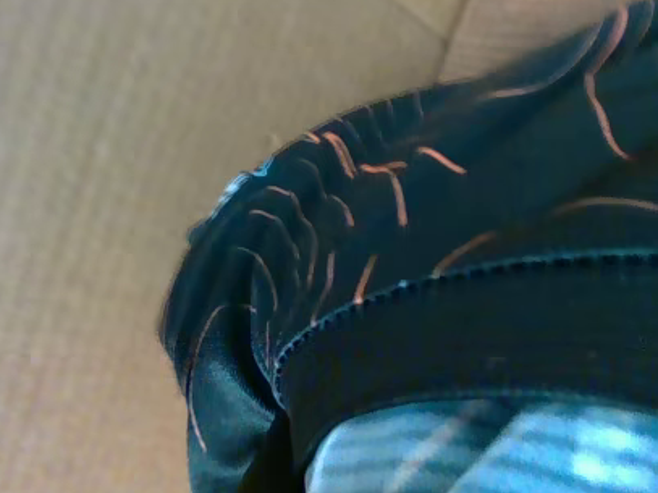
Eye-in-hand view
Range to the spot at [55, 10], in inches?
6.6 inches from the camera.
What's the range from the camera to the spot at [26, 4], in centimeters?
Roughly 16.2 centimeters.
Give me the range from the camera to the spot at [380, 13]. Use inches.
Close to 9.9 inches.
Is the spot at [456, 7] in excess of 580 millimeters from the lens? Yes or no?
no
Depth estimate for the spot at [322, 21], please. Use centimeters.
Maybe 23.1 centimeters.
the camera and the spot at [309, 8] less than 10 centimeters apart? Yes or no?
no
